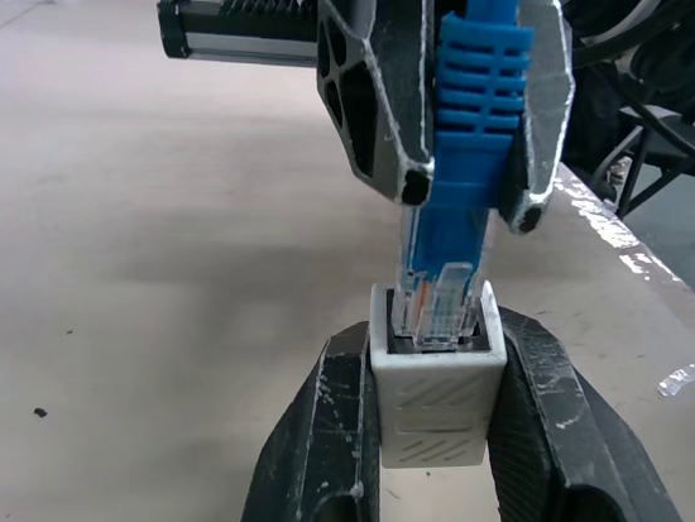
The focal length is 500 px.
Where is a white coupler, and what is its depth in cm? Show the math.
Location: (437, 393)
Edge pixels: (375, 377), (501, 372)
Size in the image = √((501 − 375)² + (377 − 372)²) = 126 px
Actual size ≈ 1.9 cm
Depth = focal length × actual size / size in the image = 500 × 1.9 / 126 = 7.5 cm
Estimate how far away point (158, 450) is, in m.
0.116
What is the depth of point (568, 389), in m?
0.068
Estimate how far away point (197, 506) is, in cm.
10.7
